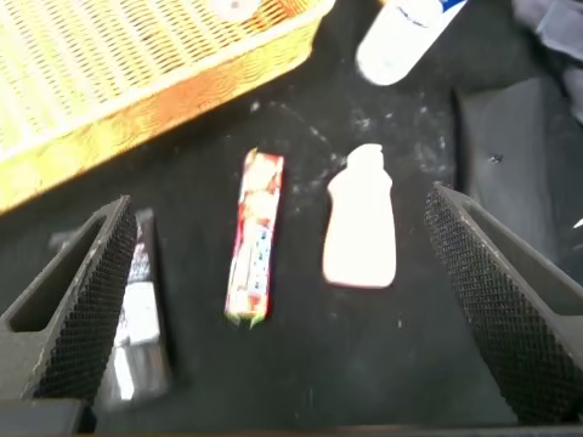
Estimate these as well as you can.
<question>What is the longest dimension of the candy at (x=256, y=237) (centimetres)?</question>
<answer>13.2 centimetres</answer>
<question>Give me the width of the candy at (x=256, y=237), please. Measure in centimetres.</question>
<answer>2.8 centimetres</answer>
